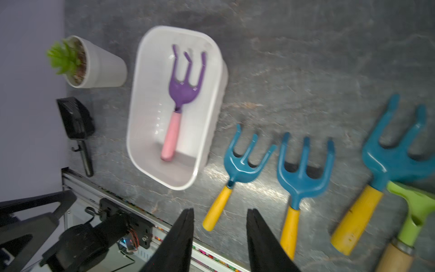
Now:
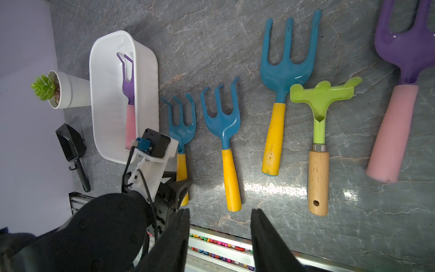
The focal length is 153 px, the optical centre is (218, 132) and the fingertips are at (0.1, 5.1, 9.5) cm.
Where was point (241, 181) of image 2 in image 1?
[297, 238]
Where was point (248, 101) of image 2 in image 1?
[334, 167]
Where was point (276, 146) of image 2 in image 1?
[360, 231]
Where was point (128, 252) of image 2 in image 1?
out of view
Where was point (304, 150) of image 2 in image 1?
[381, 237]
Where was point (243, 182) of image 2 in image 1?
[299, 239]
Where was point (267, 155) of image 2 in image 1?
[346, 235]
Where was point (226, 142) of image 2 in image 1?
[297, 202]
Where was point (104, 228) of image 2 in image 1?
out of view
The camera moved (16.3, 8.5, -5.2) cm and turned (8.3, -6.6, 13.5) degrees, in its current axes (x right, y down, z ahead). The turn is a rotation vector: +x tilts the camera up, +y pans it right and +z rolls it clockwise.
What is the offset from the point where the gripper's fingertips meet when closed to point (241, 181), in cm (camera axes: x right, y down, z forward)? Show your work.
In image 1: (297, 238)
Lens distortion: small
With the camera's turn undone = (297, 238) rotated by (-8.3, 6.6, -13.5) degrees = (363, 257)
Parallax in x = 363 - 241 = 122 px
Pixels from centre = 363 - 218 = 145 px
Depth = (focal length × move right - pixels from centre × move ahead) / parallax = (153 × 16.3 - 145 × (-5.2)) / 122 = (2493.9 - (-754)) / 122 = 3247.9 / 122 = 26.6 cm
Right of the camera ≈ 4.1 cm
Down from the camera ≈ 8.0 cm
From the fingertips = (right, down, depth) - fingertips = (4.1, 8.0, 26.6) - (0.1, 5.1, 9.5) = (4.0, 2.9, 17.1) cm
Between the fingers? no
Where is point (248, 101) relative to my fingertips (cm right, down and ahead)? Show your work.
In image 1: (334, 167)
Lens distortion: small
With the camera's turn undone = (334, 167) rotated by (-8.3, 6.6, -13.5) degrees = (378, 161)
Parallax in x = 378 - 248 = 130 px
Pixels from centre = 378 - 218 = 160 px
Depth = (focal length × move right - pixels from centre × move ahead) / parallax = (153 × 16.3 - 160 × (-5.2)) / 130 = (2493.9 - (-832)) / 130 = 3325.9 / 130 = 25.6 cm
Right of the camera ≈ 5.0 cm
Down from the camera ≈ -4.9 cm
From the fingertips = (right, down, depth) - fingertips = (5.0, -4.9, 25.6) - (0.1, 5.1, 9.5) = (4.9, -10.0, 16.1) cm
Between the fingers? no
